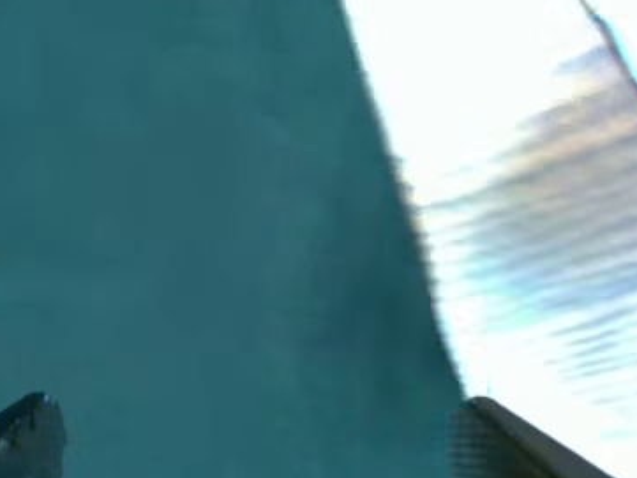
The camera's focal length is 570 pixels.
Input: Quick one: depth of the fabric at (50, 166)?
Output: 240 mm
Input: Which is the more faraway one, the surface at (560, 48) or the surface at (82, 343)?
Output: the surface at (82, 343)
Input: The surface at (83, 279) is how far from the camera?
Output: 253 mm
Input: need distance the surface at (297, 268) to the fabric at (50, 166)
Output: 119 mm
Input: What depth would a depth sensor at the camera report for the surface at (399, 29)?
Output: 186 mm
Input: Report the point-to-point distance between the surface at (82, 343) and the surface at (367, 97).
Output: 176 mm
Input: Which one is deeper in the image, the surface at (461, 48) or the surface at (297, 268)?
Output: the surface at (297, 268)
